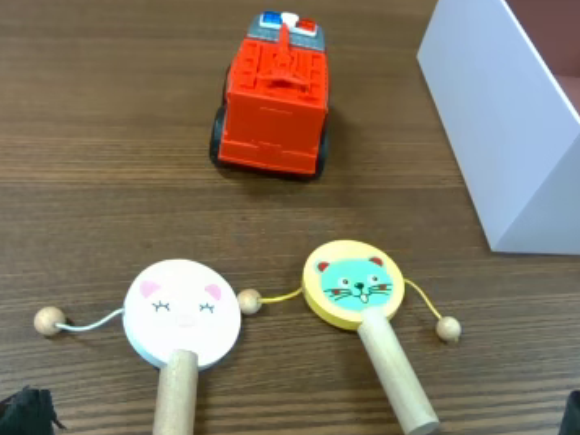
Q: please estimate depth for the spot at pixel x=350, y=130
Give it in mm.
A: 341 millimetres.
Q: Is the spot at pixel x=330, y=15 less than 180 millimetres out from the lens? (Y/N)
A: N
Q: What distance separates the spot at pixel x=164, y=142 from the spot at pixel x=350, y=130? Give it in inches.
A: 4.6 inches or so.
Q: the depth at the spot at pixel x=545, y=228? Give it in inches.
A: Around 10.8 inches.
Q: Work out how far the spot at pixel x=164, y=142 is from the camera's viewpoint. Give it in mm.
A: Its depth is about 308 millimetres.
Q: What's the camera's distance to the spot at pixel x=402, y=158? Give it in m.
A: It's about 0.332 metres away.
